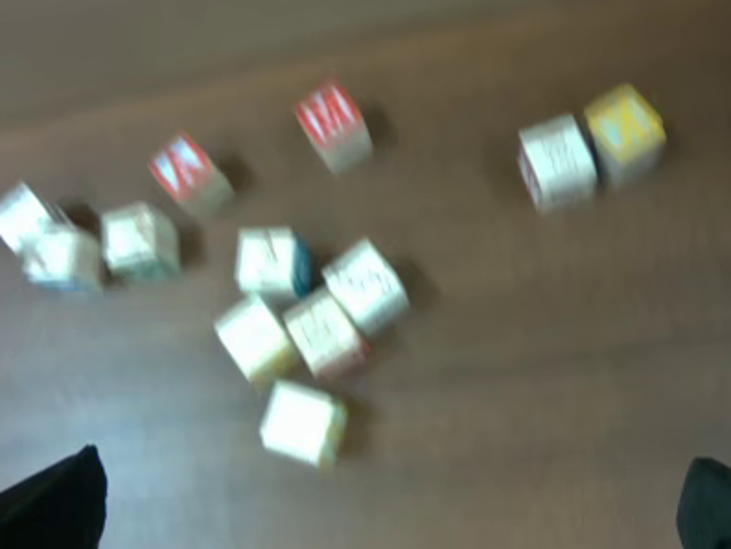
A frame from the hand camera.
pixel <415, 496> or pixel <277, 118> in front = Pixel <415, 496>.
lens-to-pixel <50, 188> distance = 16.1 inches.
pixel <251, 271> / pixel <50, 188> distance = 7.1 inches.
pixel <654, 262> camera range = 12.3 inches.
